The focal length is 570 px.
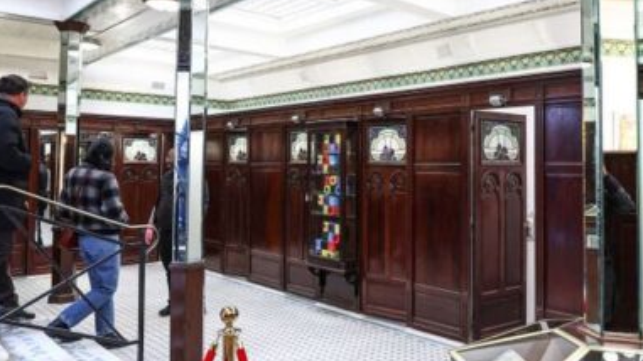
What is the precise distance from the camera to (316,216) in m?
7.21

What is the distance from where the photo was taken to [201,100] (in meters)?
4.33

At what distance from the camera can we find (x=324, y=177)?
7.11 metres

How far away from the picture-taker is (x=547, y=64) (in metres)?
5.01

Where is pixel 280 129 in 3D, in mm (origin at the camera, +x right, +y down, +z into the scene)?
(-486, -704, 8105)

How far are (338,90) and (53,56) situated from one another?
4065 millimetres

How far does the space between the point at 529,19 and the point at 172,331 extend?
3.89m

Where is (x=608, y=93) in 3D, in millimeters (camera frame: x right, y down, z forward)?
(862, -262, 1579)

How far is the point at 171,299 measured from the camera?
422 cm

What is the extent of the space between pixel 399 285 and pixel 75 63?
13.7 ft

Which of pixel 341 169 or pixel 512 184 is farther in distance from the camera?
pixel 341 169

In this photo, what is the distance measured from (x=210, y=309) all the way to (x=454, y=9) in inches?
169

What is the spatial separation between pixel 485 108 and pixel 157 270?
245 inches

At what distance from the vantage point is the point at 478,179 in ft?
17.3

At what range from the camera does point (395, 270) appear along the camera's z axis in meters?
6.16

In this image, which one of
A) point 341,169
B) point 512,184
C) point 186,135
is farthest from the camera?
point 341,169

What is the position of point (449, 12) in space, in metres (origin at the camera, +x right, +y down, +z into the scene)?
(1.20, -1.53, 5.10)

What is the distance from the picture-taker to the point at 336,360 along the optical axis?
4.91m

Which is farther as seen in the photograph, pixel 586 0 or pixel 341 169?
pixel 341 169

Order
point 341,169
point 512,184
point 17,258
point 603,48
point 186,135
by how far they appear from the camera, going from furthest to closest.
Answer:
point 17,258 > point 341,169 > point 512,184 > point 186,135 > point 603,48

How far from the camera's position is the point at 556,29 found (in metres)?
4.77

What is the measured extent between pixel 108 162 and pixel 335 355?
2479 millimetres
